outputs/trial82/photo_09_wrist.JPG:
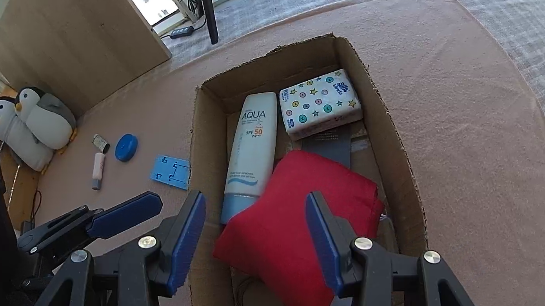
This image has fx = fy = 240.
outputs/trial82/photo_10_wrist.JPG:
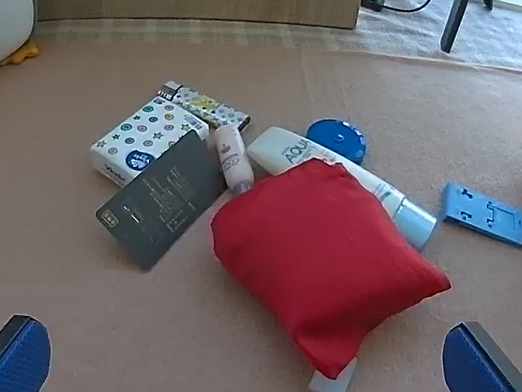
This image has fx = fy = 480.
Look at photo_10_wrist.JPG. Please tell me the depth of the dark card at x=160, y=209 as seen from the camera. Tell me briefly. Roughly 0.312 metres.
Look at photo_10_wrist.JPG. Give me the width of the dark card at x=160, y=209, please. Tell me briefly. My estimate is 0.050 metres.
